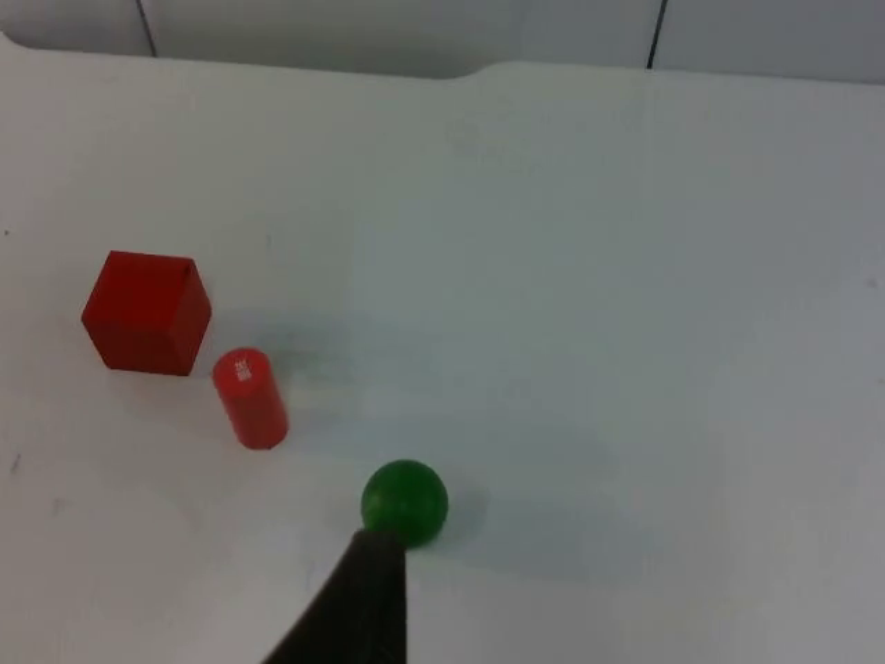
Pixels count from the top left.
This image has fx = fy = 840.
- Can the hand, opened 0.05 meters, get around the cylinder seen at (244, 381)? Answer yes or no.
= Yes
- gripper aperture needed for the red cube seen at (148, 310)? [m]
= 0.072
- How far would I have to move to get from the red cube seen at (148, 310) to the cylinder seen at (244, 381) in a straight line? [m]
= 0.079
